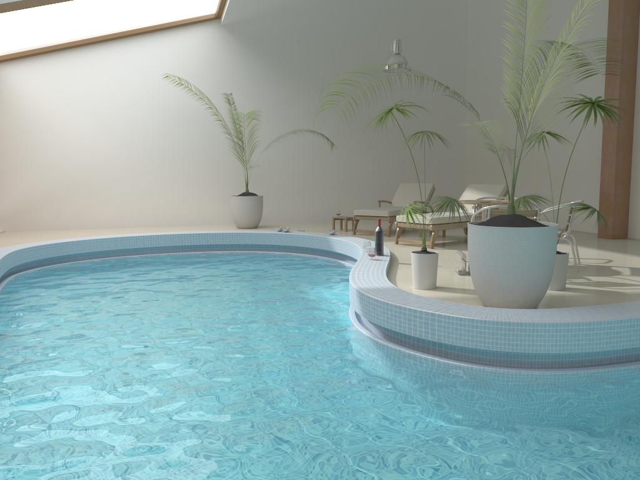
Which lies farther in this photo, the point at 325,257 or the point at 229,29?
the point at 229,29

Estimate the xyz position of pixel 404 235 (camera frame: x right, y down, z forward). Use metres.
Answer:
(1.44, -0.08, 9.48)

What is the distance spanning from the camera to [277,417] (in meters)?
2.96

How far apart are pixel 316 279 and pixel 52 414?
414cm

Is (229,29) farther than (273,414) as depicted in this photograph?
Yes

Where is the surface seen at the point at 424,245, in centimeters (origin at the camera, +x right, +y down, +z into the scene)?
(94, 5, 501)

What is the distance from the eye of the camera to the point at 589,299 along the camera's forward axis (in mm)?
4538

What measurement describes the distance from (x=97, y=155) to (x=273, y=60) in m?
4.13

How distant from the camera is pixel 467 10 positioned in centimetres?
1284

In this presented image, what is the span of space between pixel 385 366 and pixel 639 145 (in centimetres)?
675

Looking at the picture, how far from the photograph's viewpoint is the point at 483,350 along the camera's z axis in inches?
148

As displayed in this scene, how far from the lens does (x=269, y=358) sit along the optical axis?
12.9 ft

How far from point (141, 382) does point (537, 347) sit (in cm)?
254

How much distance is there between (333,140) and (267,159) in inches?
61.1

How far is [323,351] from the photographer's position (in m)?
4.07

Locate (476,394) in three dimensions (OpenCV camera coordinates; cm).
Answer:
(92, 91, 325)

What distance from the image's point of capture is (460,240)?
859cm

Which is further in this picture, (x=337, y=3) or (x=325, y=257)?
(x=337, y=3)

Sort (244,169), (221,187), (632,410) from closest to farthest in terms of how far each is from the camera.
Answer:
(632,410)
(244,169)
(221,187)

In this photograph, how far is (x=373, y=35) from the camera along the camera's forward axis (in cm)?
1233

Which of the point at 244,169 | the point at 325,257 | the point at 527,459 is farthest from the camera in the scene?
the point at 244,169

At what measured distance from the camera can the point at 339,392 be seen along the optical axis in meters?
3.30

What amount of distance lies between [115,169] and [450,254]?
7297 millimetres
